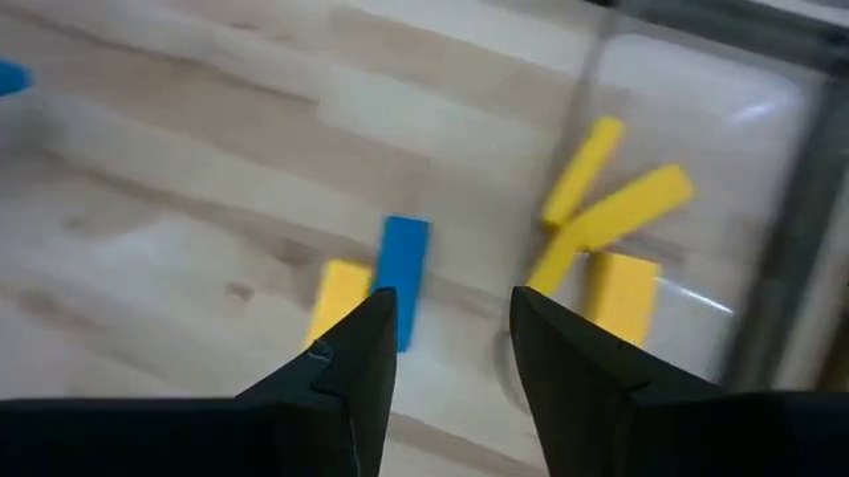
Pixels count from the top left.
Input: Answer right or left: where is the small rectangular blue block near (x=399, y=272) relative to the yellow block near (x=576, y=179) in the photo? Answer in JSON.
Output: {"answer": "left"}
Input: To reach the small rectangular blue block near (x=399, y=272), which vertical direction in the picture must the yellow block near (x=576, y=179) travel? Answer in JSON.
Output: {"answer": "down"}
